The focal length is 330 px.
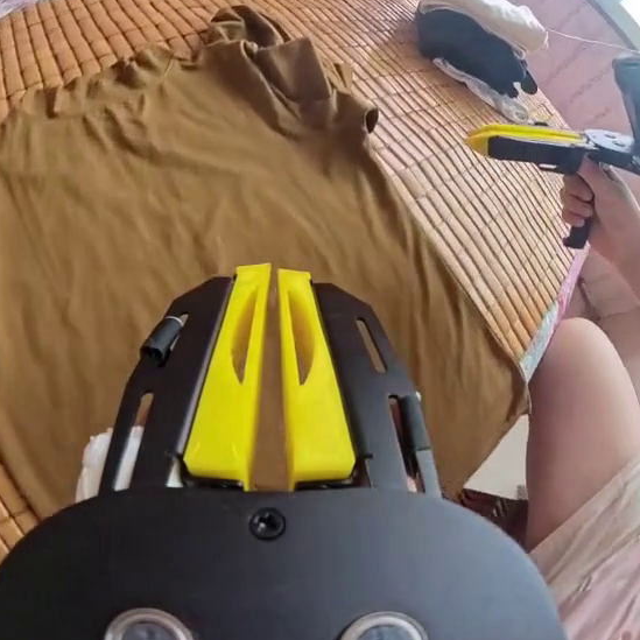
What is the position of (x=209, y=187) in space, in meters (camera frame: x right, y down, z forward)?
(-0.105, -0.125, 0.284)

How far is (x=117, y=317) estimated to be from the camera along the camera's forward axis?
0.759 feet

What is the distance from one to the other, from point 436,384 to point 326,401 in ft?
0.921

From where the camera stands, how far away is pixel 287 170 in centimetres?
31.9

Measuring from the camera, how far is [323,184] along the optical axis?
331 mm

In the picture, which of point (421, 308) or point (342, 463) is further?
point (421, 308)

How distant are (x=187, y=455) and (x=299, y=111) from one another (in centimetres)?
38.5

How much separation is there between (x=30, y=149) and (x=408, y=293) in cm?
42.1

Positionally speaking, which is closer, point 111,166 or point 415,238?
point 111,166

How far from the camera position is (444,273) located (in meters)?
0.363

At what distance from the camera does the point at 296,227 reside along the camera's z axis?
30.9 centimetres

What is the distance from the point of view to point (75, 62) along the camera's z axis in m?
0.243

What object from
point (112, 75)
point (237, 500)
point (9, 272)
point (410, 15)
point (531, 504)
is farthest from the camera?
point (410, 15)

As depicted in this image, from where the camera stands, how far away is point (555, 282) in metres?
0.473

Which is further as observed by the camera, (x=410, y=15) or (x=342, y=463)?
(x=410, y=15)

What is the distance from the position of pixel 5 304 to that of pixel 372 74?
22.30 inches

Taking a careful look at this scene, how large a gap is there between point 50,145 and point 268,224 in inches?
9.59

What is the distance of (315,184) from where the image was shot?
328 millimetres

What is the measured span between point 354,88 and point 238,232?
30.8cm

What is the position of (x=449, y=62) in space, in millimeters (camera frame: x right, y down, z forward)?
(280, -499, 502)

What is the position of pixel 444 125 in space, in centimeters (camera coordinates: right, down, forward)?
(21.2, -30.4, 45.2)

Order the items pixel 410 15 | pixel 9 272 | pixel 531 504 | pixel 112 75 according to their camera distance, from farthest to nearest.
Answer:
pixel 410 15, pixel 531 504, pixel 112 75, pixel 9 272

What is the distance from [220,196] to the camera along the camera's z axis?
0.941 feet
